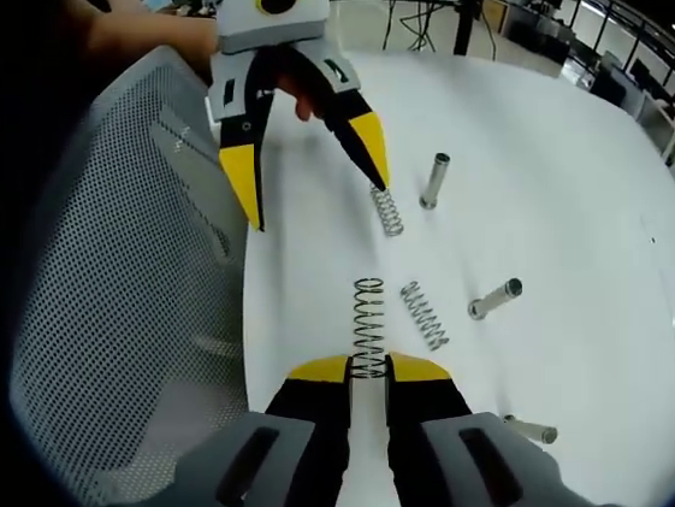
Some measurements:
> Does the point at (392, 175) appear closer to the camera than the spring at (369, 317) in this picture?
no
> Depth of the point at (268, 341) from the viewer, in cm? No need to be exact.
18 centimeters.
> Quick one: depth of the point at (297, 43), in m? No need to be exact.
Approximately 0.13 meters.
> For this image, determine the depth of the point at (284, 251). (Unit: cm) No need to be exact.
Close to 21 centimeters.
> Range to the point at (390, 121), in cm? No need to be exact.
I'd estimate 28 centimeters.
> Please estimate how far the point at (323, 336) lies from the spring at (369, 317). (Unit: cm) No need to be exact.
Just about 4 centimeters.
